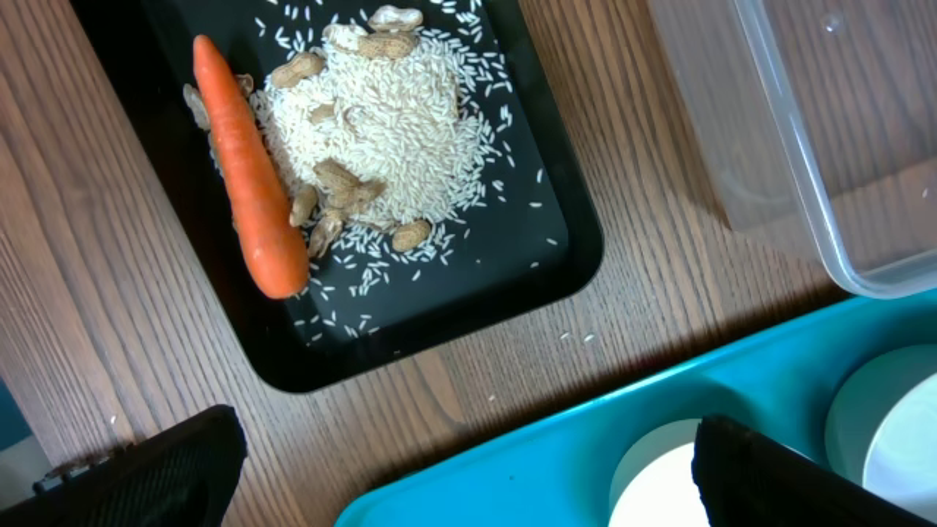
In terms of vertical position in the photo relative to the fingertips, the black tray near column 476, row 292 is further up.
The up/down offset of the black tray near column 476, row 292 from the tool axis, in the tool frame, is 6 centimetres down.
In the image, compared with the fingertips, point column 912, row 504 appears lower.
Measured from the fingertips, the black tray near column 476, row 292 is 17 centimetres away.
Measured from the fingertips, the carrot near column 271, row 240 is 18 centimetres away.
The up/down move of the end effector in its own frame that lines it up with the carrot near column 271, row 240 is 2 centimetres down.
